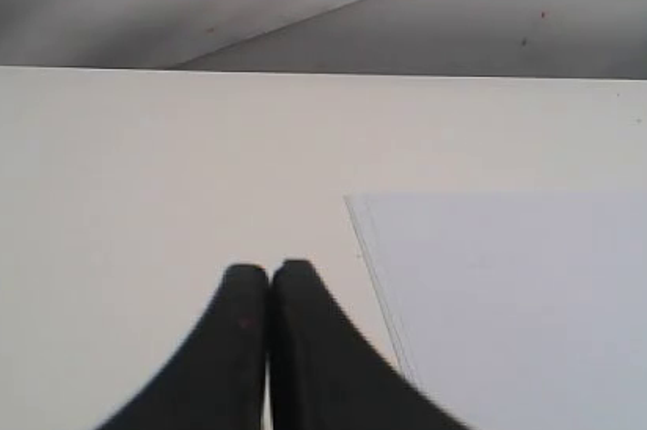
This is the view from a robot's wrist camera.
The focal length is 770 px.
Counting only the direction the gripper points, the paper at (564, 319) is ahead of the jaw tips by 27 centimetres.
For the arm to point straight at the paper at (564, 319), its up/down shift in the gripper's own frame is 17 centimetres down.
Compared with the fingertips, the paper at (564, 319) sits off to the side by 17 centimetres right.
